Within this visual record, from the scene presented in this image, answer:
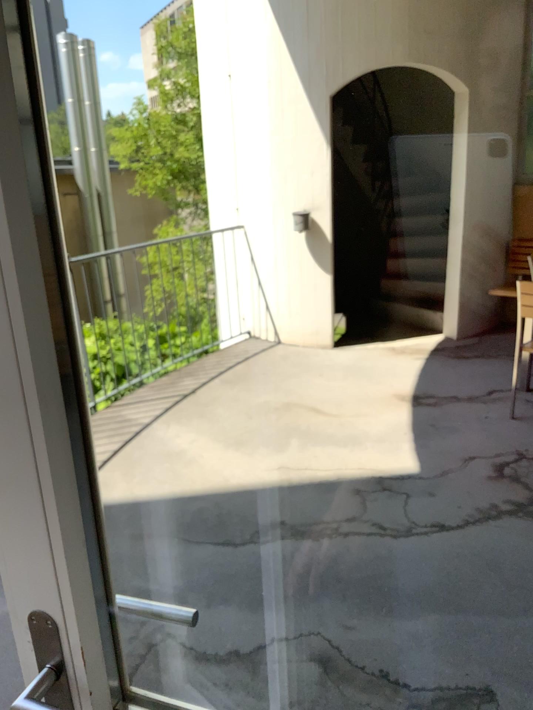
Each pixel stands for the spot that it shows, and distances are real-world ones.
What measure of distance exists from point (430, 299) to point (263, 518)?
2.95ft

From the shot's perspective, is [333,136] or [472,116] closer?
[472,116]

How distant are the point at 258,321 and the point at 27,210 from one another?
1.94ft

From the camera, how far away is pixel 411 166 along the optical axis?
89 cm

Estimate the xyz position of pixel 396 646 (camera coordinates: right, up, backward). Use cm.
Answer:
(30, -68, -135)

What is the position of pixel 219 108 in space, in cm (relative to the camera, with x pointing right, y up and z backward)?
(-8, 39, -98)

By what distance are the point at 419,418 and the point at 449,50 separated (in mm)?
953

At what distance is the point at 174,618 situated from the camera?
151cm

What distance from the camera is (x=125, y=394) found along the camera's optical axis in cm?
147

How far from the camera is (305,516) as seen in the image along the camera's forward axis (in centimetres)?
202

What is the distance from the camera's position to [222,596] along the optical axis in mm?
2107

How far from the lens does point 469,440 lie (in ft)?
3.62

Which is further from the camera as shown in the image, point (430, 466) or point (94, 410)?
point (94, 410)

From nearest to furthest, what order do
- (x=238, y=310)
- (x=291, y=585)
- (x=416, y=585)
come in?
(x=238, y=310) → (x=416, y=585) → (x=291, y=585)

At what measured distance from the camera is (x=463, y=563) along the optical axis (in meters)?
1.25

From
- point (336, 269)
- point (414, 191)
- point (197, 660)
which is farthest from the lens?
point (336, 269)

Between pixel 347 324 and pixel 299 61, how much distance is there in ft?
3.09

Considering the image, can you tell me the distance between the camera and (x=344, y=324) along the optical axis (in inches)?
90.4

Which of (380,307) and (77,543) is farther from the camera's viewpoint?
(380,307)

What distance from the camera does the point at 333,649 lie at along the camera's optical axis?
1870mm

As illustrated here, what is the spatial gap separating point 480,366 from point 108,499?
87 cm

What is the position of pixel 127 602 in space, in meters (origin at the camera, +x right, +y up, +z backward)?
(-0.34, -0.64, -1.49)

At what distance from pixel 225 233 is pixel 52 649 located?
0.67 meters
